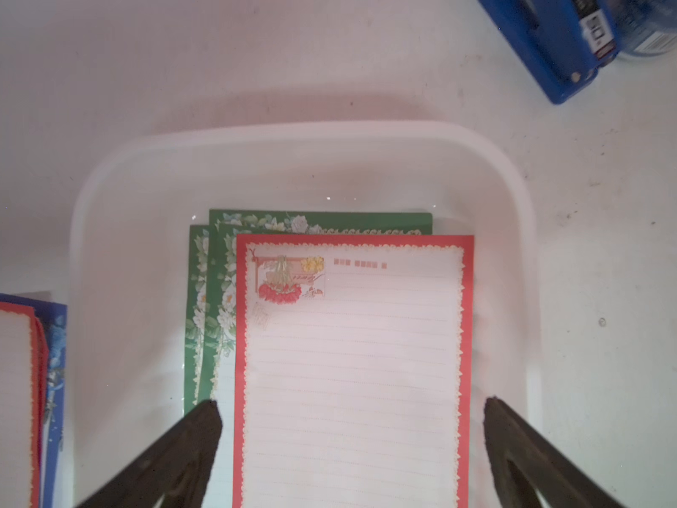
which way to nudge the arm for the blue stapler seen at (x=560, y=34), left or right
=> right
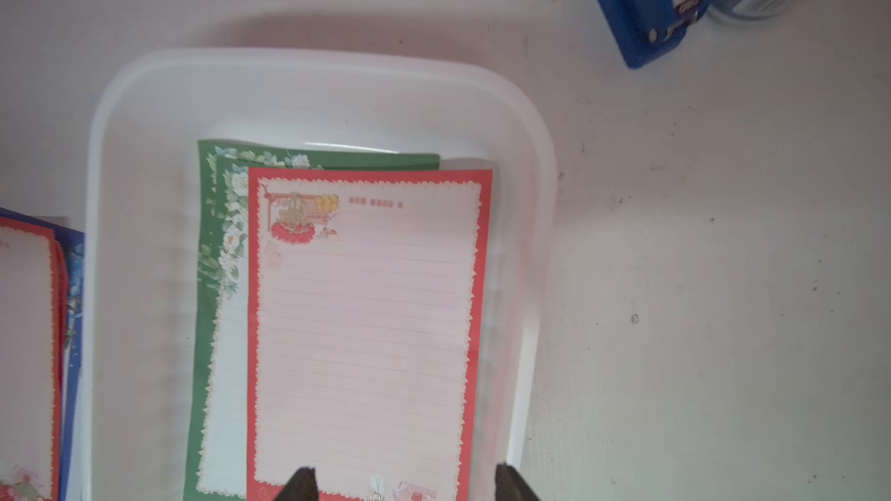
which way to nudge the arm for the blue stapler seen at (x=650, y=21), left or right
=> right
